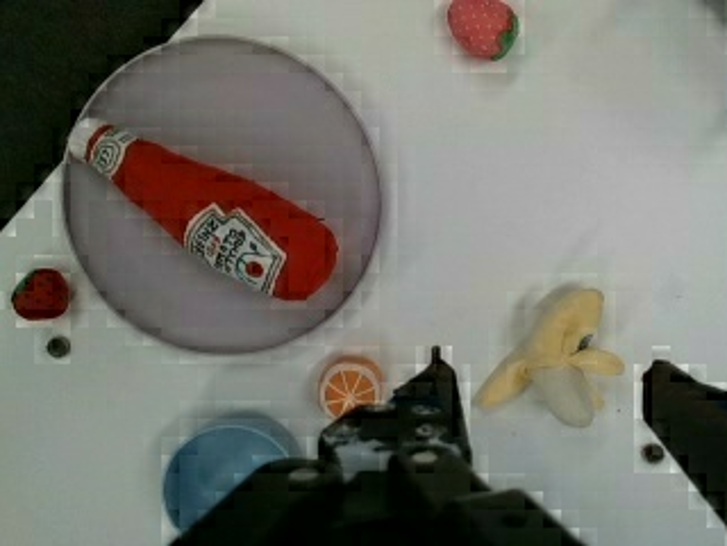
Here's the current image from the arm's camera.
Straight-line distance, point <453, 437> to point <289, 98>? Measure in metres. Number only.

0.460

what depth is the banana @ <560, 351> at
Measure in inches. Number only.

21.2

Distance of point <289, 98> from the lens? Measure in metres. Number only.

0.545

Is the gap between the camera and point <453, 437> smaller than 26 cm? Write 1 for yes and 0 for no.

1

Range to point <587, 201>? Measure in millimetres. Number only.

559

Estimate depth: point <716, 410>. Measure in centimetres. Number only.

14.1

